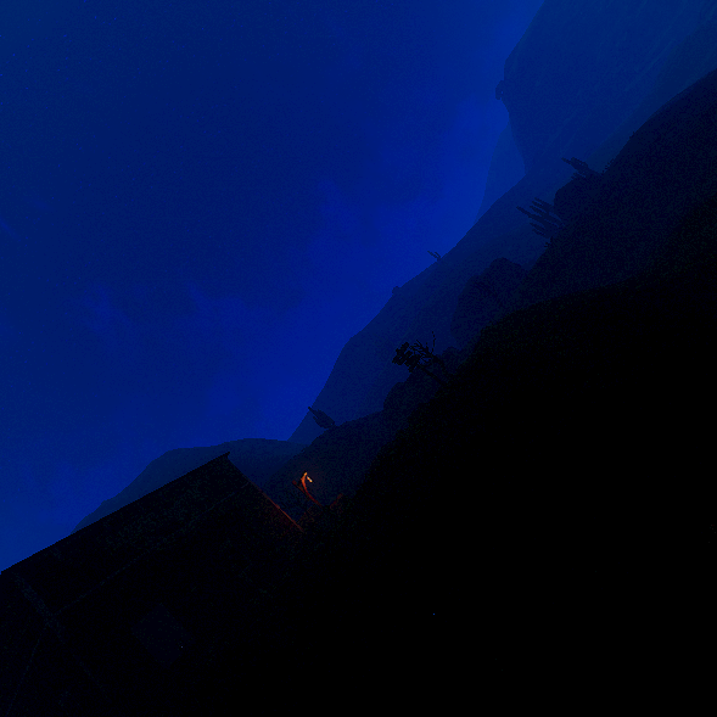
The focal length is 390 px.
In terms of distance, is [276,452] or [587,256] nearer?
[587,256]

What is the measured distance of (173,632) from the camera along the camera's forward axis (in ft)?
68.2

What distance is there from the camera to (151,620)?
20739mm

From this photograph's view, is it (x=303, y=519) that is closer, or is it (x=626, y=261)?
(x=303, y=519)

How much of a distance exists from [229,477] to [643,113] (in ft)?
312

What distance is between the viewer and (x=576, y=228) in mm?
34999

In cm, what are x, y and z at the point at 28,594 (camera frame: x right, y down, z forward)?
(-1051, 754, 1251)

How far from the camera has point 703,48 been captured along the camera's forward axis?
205 feet

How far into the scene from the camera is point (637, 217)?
30.9 meters

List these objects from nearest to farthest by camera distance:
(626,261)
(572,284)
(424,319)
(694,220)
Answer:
(694,220) → (626,261) → (572,284) → (424,319)

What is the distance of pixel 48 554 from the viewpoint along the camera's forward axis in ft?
44.9

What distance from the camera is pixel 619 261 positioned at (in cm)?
2917

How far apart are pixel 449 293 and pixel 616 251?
131 ft

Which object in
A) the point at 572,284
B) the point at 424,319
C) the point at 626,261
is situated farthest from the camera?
the point at 424,319

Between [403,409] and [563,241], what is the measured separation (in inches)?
822

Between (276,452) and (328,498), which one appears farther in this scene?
(276,452)

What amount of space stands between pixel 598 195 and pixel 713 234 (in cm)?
2363

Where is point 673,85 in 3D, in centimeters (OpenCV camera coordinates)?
(5280, -4558, 6470)

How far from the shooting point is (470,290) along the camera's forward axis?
47993 mm

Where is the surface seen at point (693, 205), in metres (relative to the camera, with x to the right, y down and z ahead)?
(20.39, -9.31, 23.55)

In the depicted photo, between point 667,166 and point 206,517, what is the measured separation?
41241mm

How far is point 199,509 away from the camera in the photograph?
1833 cm

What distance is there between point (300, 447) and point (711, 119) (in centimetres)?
6043
